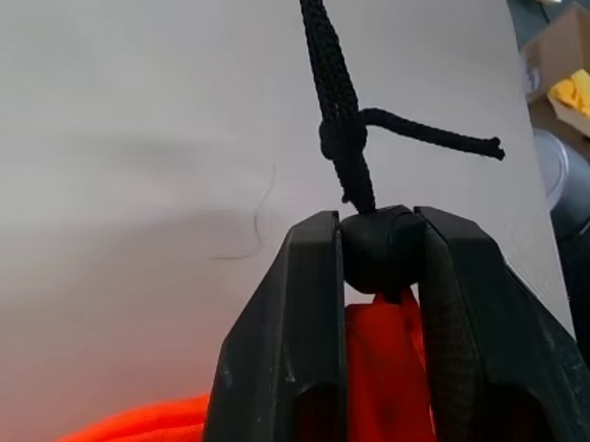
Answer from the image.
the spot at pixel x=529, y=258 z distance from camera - 0.175 m
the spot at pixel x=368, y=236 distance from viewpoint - 0.092 m
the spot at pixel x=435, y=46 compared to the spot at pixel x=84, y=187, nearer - The spot at pixel x=84, y=187
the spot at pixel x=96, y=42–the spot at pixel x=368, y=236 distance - 0.087 m
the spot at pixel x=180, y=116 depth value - 0.137 m
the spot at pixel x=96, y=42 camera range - 0.134 m
